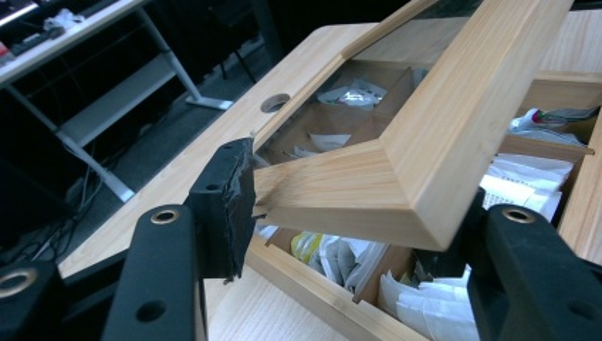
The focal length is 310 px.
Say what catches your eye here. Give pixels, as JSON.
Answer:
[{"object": "lid", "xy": [428, 142]}]

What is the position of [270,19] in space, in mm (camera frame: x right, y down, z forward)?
(-141, -700, 1418)

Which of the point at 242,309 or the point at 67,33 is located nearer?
the point at 242,309

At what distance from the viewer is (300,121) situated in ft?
0.978

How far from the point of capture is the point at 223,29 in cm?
180.2

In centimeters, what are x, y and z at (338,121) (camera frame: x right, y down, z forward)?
(3.6, -4.7, 29.2)

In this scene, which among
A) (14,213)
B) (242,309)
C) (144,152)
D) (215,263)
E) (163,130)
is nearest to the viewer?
(215,263)

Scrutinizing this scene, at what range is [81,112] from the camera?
1.663 metres

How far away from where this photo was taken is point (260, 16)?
1439mm

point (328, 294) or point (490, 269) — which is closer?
point (490, 269)

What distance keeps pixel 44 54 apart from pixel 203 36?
1.173 m

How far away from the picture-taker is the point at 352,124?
0.282 m

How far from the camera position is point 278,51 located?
1.535 m

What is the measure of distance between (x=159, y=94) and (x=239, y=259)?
234.5 cm

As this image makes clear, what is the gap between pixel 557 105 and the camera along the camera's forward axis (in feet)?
0.756

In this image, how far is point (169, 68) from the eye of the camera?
1960 millimetres

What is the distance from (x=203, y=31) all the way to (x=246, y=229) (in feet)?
7.939

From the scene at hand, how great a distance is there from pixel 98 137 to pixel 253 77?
3.376 ft
